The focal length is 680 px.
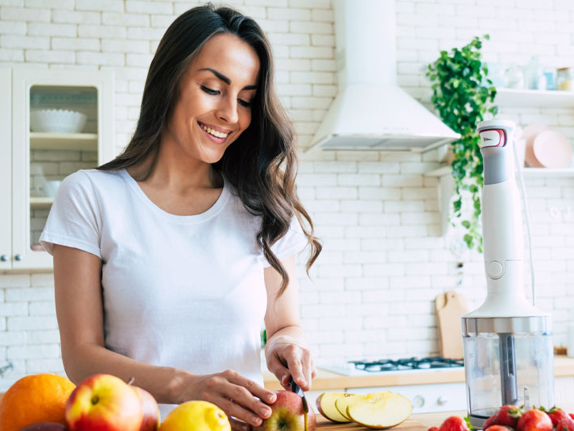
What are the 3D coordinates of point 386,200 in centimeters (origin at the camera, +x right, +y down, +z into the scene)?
(55, -8, 382)

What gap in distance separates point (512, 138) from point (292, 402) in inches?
24.9

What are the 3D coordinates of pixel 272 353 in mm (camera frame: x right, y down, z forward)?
(-30, 285, 1415)

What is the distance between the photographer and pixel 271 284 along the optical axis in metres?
1.70

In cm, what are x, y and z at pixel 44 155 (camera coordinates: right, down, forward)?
(-117, -29, 330)

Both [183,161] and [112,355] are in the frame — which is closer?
[112,355]

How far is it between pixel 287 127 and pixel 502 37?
9.19ft

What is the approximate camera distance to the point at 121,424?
2.56ft

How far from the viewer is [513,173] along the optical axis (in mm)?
1258

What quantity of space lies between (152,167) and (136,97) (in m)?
2.12

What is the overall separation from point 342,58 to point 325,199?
30.1 inches

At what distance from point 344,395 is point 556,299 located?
2.94m

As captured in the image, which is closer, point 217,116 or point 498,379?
point 498,379

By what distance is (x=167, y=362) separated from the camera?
4.72 feet

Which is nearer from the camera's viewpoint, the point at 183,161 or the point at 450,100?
the point at 183,161

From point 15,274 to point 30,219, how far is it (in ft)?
1.31

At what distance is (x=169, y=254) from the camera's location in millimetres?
1469

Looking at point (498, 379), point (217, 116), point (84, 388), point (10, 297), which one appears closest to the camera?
point (84, 388)

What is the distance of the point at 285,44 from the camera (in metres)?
3.78

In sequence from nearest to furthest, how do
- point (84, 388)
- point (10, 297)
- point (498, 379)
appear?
point (84, 388) → point (498, 379) → point (10, 297)

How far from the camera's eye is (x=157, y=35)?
366cm

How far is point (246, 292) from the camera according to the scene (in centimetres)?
153

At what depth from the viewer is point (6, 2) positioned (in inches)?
139
